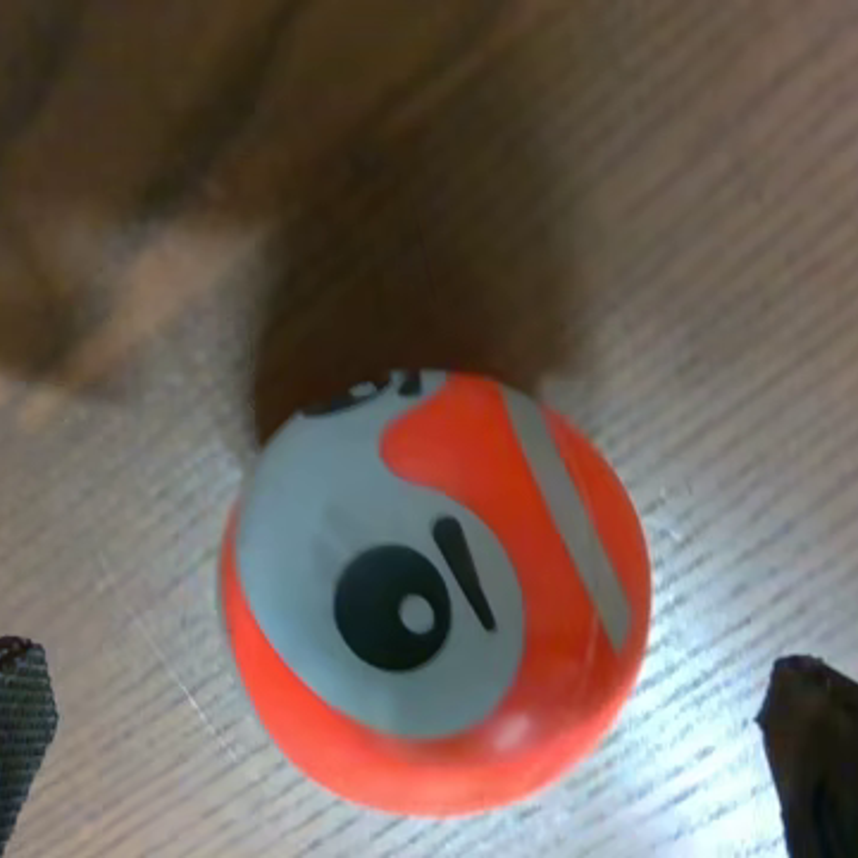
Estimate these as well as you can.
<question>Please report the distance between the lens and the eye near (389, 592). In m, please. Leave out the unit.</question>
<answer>0.083</answer>
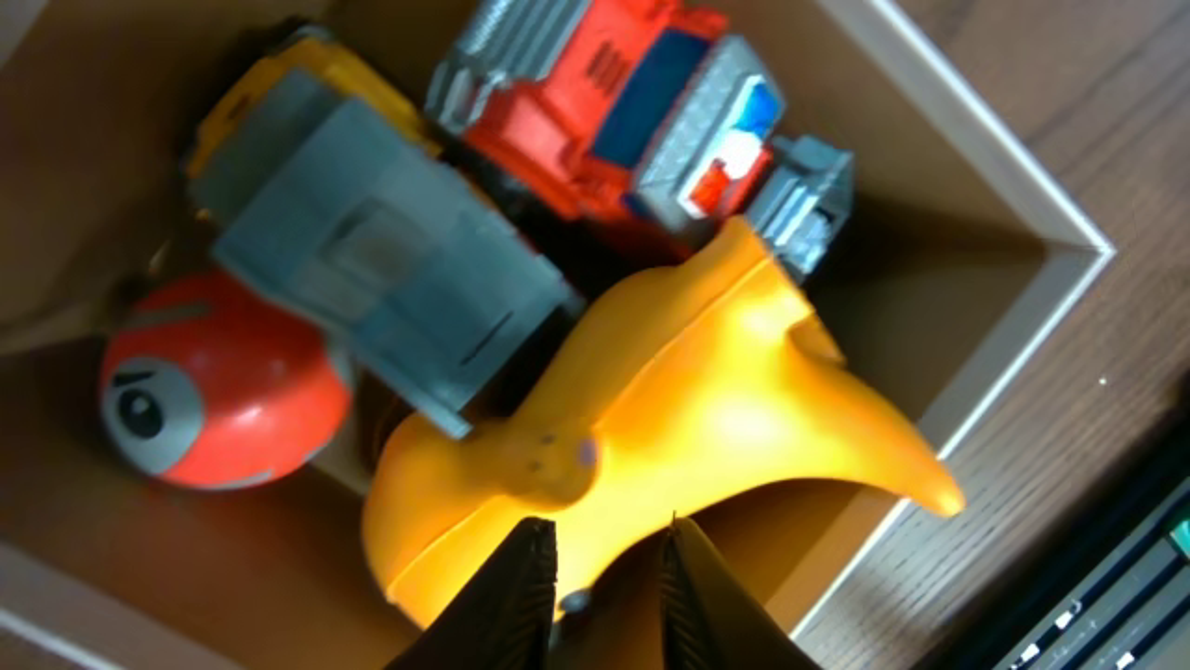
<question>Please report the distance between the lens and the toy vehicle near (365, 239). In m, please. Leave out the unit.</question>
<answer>0.129</answer>
